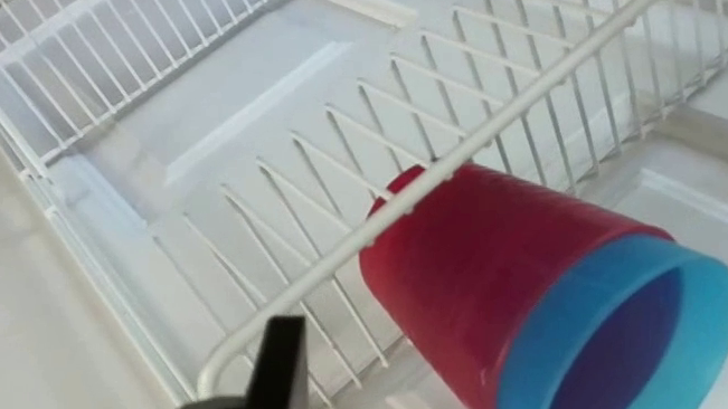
Prompt: How much is the distance from the magenta cup @ 483,253 to the blue cup @ 561,341? (in cm) Return JSON.
Response: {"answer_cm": 3.6}

Prompt: Depth to the magenta cup @ 483,253, please. (in cm) Return JSON.
Response: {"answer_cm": 22.0}

Prompt: How much farther away does the spot at 334,70 sit than the blue cup @ 561,341? (in cm) Return JSON.
Response: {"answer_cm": 29.5}

Prompt: distance the spot at 488,405 and the spot at 412,92
(in cm) Return JSON.
Response: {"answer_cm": 26.1}

